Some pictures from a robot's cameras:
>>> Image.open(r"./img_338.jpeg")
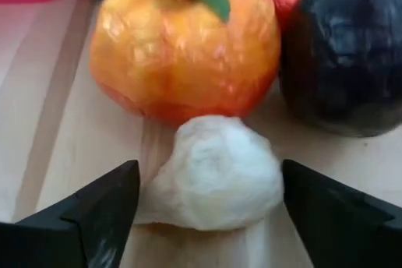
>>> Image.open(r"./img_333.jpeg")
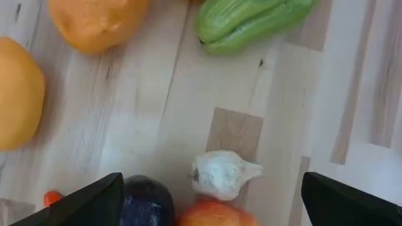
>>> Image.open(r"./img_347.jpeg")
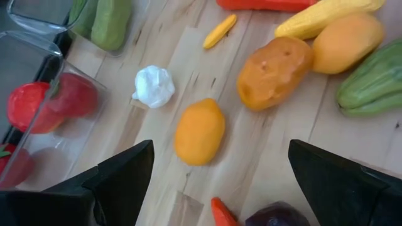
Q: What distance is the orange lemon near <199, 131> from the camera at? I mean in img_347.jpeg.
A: 22.5 cm
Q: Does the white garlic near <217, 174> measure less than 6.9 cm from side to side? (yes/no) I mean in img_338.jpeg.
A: Yes
